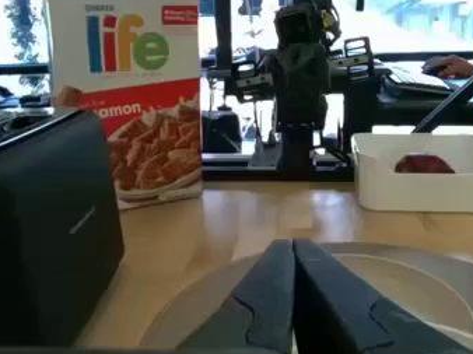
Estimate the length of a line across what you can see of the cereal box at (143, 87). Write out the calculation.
True size ≈ 19.3 cm
Edges: (54, 90), (198, 86)
Size in pixels = √((198 − 54)² + (90 − 86)²) = 144 px
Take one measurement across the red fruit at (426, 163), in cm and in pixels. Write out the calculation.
True size ≈ 6.5 cm
Edges: (398, 163), (445, 163)
Size in pixels = 445 − 398 = 47 px
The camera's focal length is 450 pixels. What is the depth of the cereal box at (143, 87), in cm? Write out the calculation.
Distance = focal length × true size ÷ size in pixels = 450 × 19.3 ÷ 144 = 60.3 cm
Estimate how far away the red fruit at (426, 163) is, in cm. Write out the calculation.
Distance = focal length × true size ÷ size in pixels = 450 × 6.5 ÷ 47 = 62.2 cm
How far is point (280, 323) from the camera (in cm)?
6.5
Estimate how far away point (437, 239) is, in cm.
54.6
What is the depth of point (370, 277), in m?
0.461
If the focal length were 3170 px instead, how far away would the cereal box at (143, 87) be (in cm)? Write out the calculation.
Distance = focal length × true size ÷ size in pixels = 3170 × 19.3 ÷ 144 = 424.9 cm
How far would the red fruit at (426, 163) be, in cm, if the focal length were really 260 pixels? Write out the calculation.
Distance = focal length × true size ÷ size in pixels = 260 × 6.5 ÷ 47 = 36.0 cm
